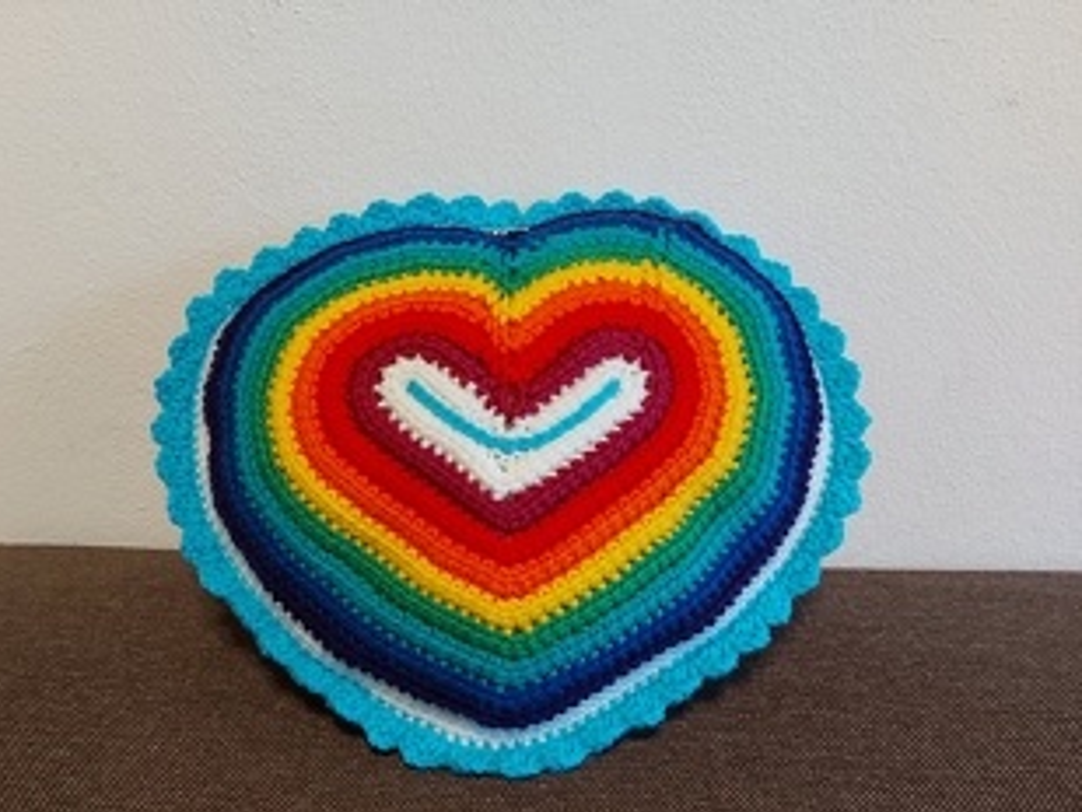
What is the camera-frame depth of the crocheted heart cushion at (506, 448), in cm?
43.5
